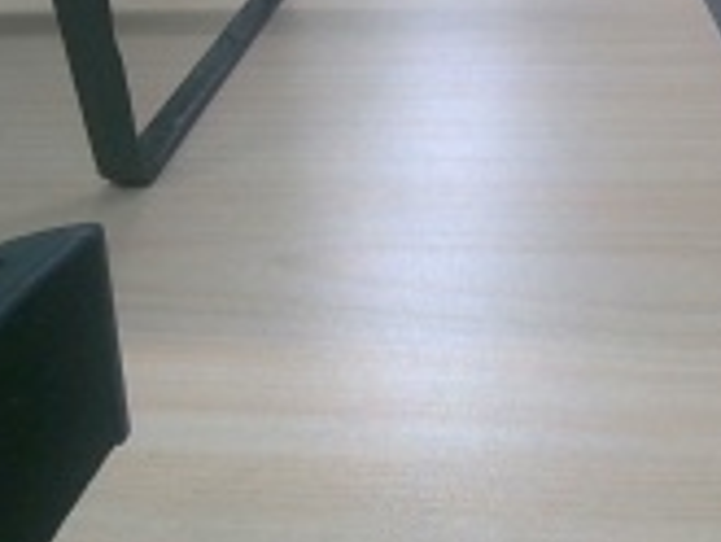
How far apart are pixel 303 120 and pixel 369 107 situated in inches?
0.98

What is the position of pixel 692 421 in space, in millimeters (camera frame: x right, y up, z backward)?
(70, -32, -198)

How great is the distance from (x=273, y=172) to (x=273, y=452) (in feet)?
0.425

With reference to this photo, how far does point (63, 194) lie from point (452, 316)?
0.143m

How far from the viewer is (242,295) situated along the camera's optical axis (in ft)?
0.837

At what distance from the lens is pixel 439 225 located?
0.276 meters

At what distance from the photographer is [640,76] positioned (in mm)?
356

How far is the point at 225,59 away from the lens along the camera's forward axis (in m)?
0.389

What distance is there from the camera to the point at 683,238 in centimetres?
25.8

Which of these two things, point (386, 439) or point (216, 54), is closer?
point (386, 439)

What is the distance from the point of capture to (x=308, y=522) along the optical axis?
186 mm

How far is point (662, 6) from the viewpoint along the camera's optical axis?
42.4 centimetres

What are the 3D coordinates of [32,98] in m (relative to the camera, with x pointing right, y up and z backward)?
(-0.126, 0.068, -0.386)

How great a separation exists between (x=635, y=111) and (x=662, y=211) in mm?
73

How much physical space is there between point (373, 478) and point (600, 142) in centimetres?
16.5

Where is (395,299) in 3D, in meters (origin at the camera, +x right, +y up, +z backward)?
(0.010, -0.007, -0.245)

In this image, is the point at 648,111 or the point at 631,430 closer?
the point at 631,430

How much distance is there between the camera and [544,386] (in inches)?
8.33

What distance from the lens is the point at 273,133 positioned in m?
0.339

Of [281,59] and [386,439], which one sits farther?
[281,59]

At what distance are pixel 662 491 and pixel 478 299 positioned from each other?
0.075 m
